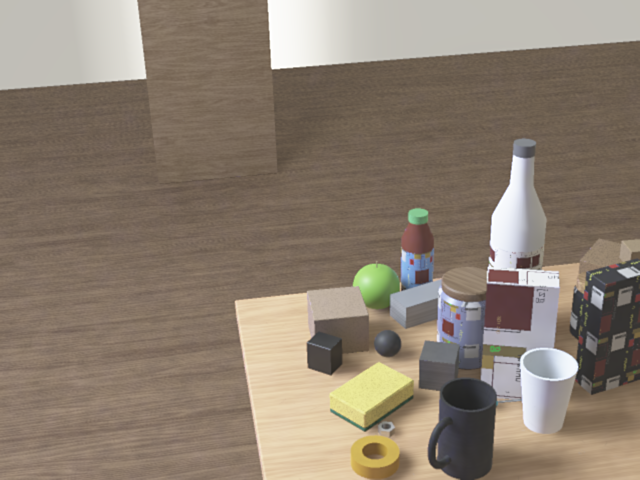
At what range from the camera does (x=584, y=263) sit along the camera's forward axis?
151.7cm

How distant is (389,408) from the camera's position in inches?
48.86

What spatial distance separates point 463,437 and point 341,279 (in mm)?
2322

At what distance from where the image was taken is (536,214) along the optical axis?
131.2cm

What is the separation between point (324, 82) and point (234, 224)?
1.881 m

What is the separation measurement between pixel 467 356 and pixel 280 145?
11.102 ft

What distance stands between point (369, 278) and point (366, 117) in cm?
355.9

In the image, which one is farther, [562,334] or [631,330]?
[562,334]

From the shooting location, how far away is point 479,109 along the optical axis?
499.4 cm

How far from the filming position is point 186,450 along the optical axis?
2602mm

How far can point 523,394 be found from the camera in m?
1.200

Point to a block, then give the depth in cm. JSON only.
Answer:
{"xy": [324, 353], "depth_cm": 131.8}

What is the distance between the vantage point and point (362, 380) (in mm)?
1266

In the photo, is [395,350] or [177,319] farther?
[177,319]

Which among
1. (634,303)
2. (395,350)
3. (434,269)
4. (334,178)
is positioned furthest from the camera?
(334,178)

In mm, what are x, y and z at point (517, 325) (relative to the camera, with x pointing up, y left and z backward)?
(-111, -255, -1215)

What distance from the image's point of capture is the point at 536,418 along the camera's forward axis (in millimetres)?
1195

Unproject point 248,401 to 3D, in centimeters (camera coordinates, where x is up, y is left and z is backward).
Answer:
(-48.0, 21.2, -279.1)
